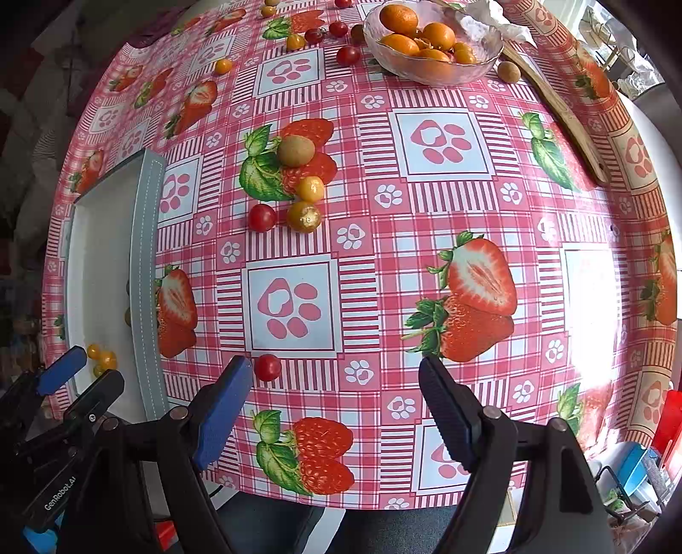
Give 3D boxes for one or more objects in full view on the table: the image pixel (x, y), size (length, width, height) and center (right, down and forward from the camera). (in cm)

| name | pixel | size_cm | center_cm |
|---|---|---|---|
| red cherry tomato | [261, 217] | [2.0, 2.0, 1.6] | [-5.6, -4.3, 18.7] |

